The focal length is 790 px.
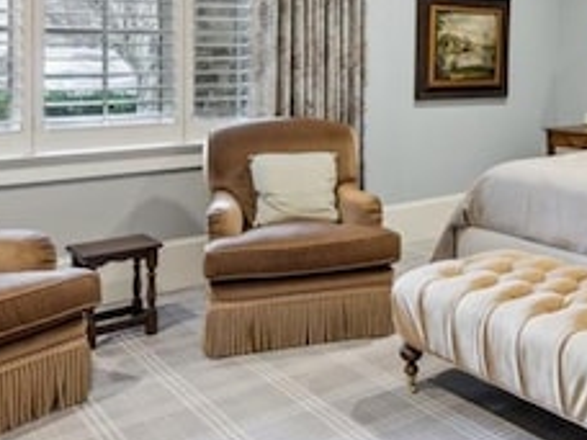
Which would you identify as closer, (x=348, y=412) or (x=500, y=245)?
(x=348, y=412)

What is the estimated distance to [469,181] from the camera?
5466mm

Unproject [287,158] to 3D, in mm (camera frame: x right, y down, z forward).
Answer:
(-13, -315, 3996)

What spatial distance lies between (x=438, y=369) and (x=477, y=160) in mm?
2595

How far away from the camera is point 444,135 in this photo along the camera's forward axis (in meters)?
5.29

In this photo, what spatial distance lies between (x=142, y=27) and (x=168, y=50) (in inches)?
7.0

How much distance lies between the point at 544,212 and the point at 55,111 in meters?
2.40

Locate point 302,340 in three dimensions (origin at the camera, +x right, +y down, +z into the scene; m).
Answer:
(0.06, 0.51, 3.58)

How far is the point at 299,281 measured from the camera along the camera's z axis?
3529 millimetres

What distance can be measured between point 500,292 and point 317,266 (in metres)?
1.07

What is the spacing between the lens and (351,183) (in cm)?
417

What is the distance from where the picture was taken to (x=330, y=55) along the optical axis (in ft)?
15.1

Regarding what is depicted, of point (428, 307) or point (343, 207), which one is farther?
point (343, 207)

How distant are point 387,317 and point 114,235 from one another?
5.00ft

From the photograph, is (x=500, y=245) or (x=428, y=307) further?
(x=500, y=245)

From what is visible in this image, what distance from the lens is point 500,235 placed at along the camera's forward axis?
11.5 feet

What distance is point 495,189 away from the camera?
3500 mm

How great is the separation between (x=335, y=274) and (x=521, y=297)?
1.12 meters

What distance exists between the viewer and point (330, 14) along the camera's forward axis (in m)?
4.56

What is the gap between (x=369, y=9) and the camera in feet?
15.8

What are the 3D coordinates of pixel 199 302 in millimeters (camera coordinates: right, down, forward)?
(-445, 405, 4319)
